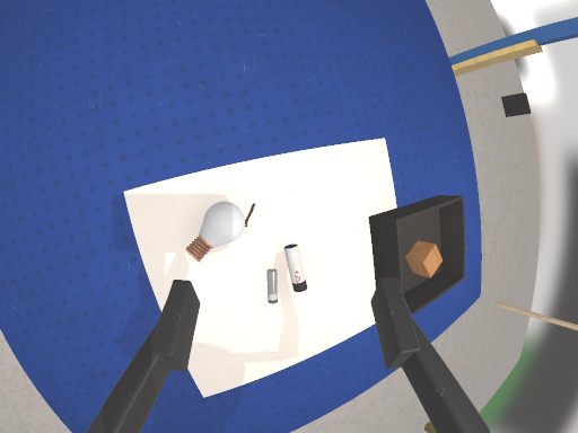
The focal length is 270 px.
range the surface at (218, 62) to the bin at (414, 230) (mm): 462
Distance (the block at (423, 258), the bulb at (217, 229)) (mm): 370
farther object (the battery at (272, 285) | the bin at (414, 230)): bin
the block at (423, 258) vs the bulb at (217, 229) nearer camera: bulb
